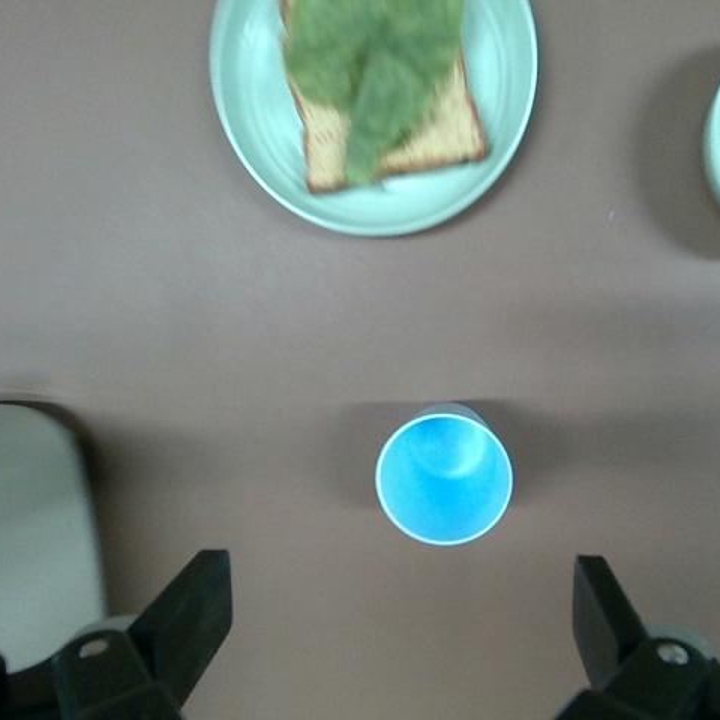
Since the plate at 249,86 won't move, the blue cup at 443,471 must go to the left in the image to meet it.
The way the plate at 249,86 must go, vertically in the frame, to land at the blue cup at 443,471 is down.
